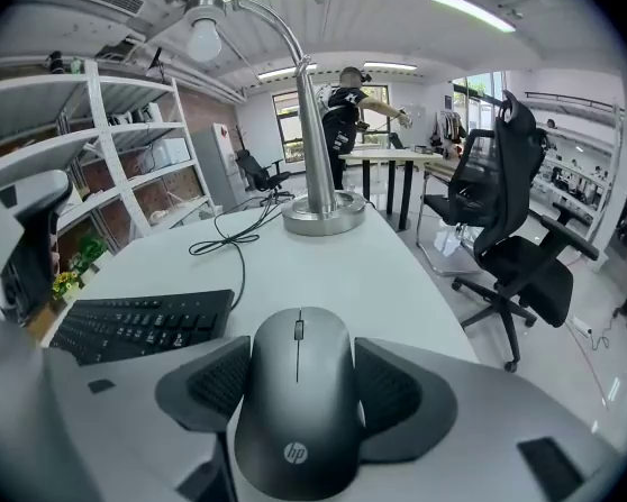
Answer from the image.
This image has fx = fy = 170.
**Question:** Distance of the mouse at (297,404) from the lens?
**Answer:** approx. 0.06m

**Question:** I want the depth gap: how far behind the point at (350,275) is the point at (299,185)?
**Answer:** approx. 3.62m

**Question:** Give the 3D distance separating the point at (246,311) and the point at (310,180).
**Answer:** approx. 0.22m

